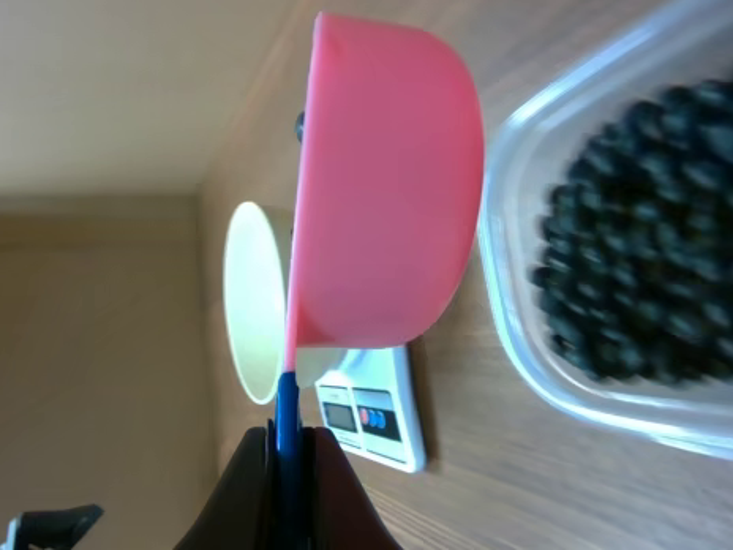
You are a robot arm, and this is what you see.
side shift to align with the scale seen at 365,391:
right 5.8 cm
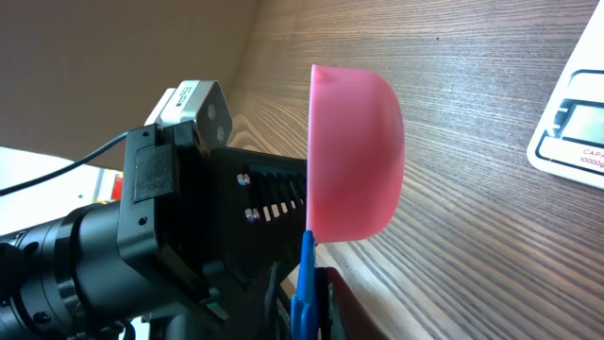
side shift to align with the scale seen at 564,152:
right 15.9 cm
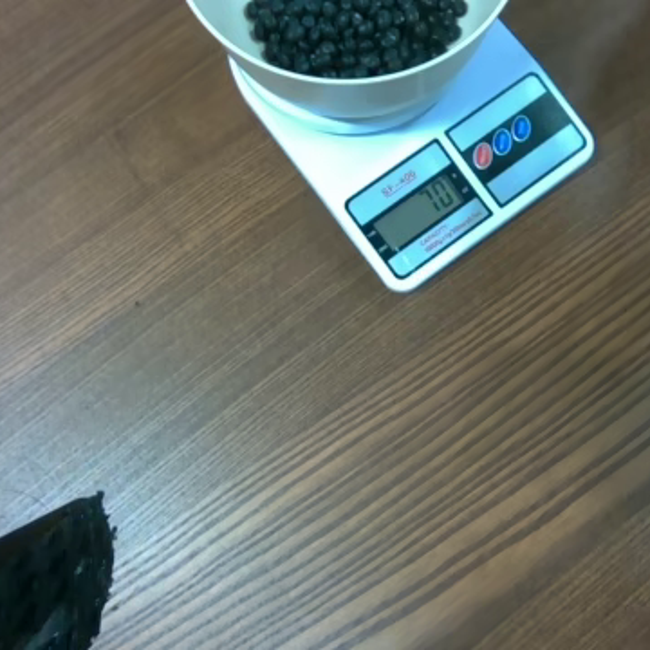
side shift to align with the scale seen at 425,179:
right 1.5 cm
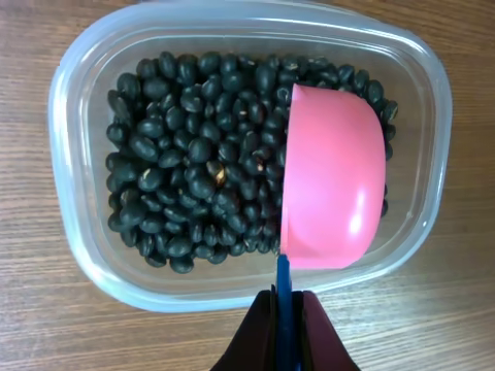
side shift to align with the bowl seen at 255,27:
left 1.2 cm
